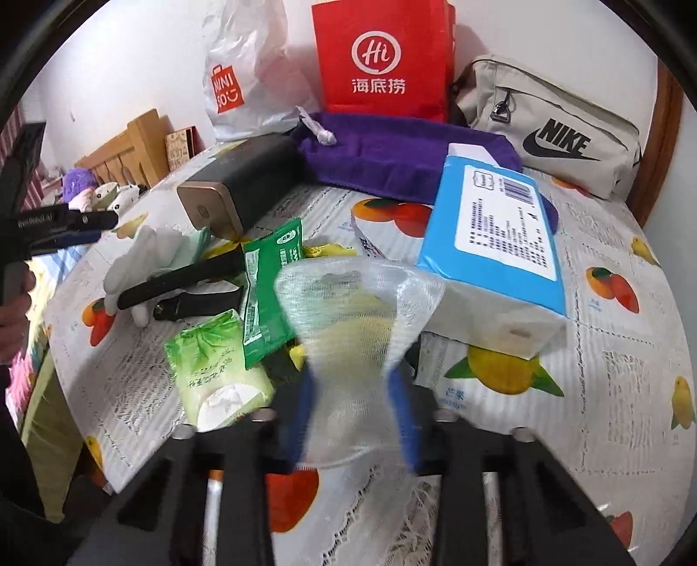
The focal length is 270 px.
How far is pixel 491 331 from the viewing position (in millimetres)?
140

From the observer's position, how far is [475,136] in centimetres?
33.6

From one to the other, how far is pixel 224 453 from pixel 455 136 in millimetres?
460

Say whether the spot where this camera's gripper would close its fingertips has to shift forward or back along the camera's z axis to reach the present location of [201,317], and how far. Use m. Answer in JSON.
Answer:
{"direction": "forward", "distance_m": 0.057}

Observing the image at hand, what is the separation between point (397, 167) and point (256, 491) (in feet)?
0.881

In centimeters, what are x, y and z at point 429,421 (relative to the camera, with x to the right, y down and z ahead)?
(2.4, 4.0, 7.5)

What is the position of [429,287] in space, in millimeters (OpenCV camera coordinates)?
(35, -4, 120)

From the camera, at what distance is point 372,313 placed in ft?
0.390

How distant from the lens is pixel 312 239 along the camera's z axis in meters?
0.234

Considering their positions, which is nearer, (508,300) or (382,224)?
(508,300)

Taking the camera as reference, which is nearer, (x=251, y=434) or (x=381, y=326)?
(x=251, y=434)

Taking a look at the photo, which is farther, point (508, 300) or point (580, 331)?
point (580, 331)

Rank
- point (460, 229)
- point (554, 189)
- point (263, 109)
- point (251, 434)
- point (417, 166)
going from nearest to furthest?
point (251, 434) < point (460, 229) < point (417, 166) < point (554, 189) < point (263, 109)

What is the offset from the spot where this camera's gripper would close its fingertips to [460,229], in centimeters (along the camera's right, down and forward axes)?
(6.0, -7.4, 1.3)

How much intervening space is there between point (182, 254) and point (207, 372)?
0.522 feet

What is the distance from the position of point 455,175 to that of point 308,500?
23.6 cm

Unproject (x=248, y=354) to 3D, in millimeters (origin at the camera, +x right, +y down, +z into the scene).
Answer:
(-58, 32, 136)

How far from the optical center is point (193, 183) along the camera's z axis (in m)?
0.211

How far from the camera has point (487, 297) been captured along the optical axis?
121 millimetres

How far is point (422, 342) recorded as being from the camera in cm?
16.3

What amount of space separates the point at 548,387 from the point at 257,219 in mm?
291

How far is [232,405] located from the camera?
11.7 centimetres

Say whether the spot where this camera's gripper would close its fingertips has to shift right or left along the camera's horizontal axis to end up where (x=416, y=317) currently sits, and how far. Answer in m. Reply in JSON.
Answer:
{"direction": "right", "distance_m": 0.027}

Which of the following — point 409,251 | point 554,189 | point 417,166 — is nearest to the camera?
point 409,251

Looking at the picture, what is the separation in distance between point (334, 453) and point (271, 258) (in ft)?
0.446

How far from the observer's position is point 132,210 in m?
0.338

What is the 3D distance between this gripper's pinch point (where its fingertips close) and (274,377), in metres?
0.055
